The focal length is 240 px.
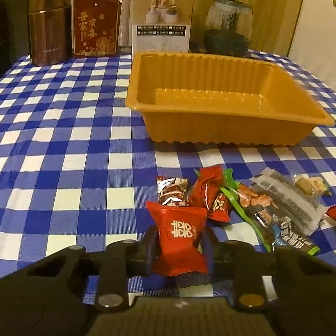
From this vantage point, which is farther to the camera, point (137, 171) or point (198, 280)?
point (137, 171)

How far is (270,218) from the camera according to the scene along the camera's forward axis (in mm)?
200

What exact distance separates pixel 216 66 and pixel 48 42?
38.2 centimetres

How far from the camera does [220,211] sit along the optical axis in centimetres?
21.5

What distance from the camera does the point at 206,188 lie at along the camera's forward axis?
0.219m

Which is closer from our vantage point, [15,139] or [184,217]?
[184,217]

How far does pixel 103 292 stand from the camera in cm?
6.4

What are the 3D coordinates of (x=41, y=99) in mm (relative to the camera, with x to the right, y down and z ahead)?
(-223, -121, 371)

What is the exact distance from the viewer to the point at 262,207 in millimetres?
206

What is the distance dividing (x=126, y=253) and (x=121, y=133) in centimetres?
23.9

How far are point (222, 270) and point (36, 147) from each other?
27.7 centimetres

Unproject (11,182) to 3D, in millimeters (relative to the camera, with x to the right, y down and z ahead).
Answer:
(-178, 15, 233)

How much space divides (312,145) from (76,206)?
339mm

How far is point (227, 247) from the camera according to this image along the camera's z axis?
10.3cm

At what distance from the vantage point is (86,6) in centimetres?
43.3

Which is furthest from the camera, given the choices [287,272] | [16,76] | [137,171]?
[16,76]

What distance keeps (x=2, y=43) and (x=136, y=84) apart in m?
0.634

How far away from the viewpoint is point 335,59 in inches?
19.95

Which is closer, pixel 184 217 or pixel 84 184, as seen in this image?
pixel 184 217

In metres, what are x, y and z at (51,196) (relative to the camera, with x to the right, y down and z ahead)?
(-0.121, 0.029, 0.227)

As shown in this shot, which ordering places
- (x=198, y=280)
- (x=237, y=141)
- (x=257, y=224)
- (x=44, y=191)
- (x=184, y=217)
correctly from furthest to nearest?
(x=237, y=141) > (x=44, y=191) > (x=257, y=224) > (x=198, y=280) > (x=184, y=217)

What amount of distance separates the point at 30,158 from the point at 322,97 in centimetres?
60.8

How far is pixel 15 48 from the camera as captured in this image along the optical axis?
0.591 metres
